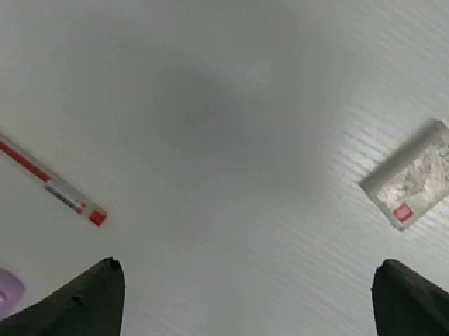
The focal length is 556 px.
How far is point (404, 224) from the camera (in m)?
0.299
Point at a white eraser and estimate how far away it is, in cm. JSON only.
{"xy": [421, 173], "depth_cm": 29.3}
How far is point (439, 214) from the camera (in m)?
0.312
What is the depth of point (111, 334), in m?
0.136
